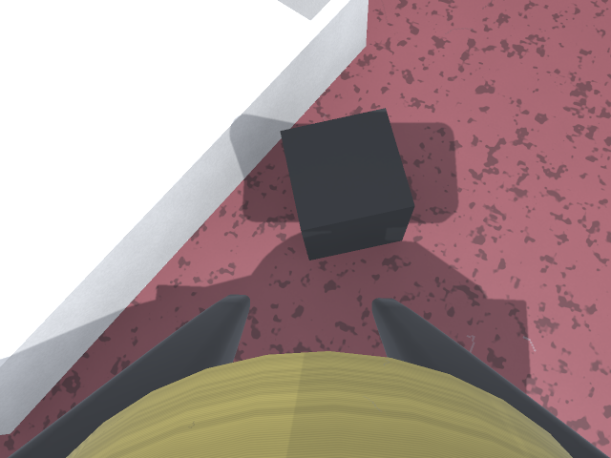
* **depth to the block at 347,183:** 0.141 meters.
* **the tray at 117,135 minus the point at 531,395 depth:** 0.039 meters.
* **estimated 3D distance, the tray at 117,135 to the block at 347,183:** 0.101 meters.
